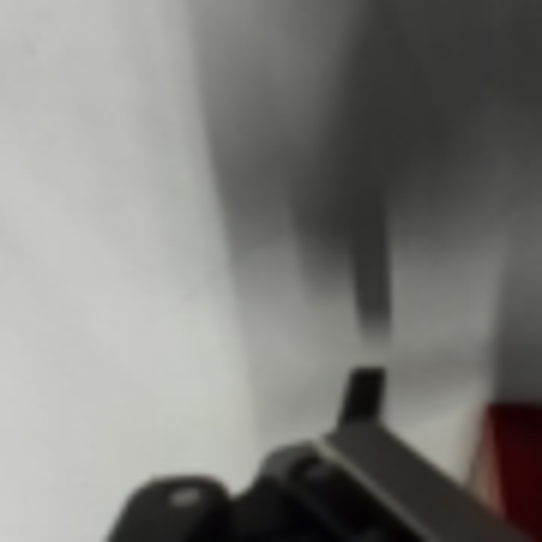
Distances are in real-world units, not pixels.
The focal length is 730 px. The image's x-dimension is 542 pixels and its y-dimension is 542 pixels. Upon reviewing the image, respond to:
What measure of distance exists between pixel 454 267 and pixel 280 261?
1.58 inches

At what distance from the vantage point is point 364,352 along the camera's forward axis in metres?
0.181

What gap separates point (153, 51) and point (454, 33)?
0.058 m

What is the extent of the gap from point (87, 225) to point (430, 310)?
0.261 feet

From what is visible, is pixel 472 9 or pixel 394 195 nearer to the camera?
pixel 472 9

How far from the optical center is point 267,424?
0.653 ft

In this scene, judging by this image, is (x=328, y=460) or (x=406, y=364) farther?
(x=406, y=364)

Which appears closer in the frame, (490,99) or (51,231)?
(490,99)

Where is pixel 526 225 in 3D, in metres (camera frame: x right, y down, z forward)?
(0.056, -0.010, 0.154)

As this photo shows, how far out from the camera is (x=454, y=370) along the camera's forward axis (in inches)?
7.06

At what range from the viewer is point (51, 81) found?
6.22 inches

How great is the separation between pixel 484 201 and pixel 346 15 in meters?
0.048

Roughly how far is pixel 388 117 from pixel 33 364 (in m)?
0.111

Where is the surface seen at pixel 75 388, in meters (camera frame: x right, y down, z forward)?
(-0.048, 0.030, 0.202)

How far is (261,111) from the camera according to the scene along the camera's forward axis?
15.3 centimetres

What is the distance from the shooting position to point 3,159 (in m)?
0.170

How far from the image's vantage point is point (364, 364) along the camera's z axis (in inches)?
7.19

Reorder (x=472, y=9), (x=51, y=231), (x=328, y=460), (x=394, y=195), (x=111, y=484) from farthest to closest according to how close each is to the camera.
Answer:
(x=111, y=484) → (x=51, y=231) → (x=394, y=195) → (x=472, y=9) → (x=328, y=460)

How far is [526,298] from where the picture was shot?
6.45 inches

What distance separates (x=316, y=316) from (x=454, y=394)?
42 millimetres

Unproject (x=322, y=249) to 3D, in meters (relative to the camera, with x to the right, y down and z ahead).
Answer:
(0.012, -0.005, 0.167)

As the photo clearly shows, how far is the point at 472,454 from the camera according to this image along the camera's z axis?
193 mm

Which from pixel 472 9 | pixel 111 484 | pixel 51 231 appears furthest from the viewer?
pixel 111 484
